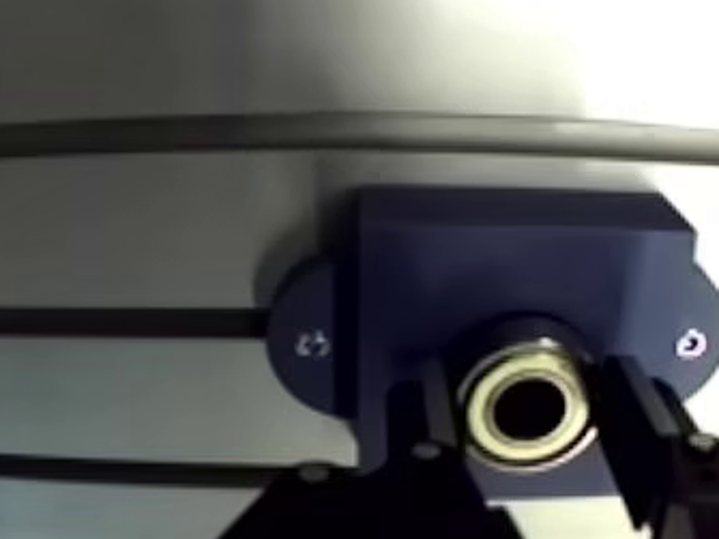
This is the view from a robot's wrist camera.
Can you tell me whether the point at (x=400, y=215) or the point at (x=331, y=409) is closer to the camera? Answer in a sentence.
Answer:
Of the point at (x=400, y=215) and the point at (x=331, y=409), the camera is closer to the point at (x=400, y=215).
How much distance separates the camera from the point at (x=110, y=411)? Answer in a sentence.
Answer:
The depth of the point at (x=110, y=411) is 8.7 inches.
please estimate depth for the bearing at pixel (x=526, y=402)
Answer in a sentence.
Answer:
The distance between the lens and the bearing at pixel (x=526, y=402) is 7.0 inches.
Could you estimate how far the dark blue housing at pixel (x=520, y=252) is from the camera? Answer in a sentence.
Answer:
Along the camera's viewing axis, the dark blue housing at pixel (x=520, y=252) is 6.8 inches out.
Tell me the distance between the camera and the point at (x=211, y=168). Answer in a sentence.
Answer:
The photo places the point at (x=211, y=168) at a depth of 7.5 inches.
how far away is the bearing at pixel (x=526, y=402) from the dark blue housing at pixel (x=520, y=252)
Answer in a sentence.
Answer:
The straight-line distance between the dark blue housing at pixel (x=520, y=252) and the bearing at pixel (x=526, y=402) is 1.3 inches.
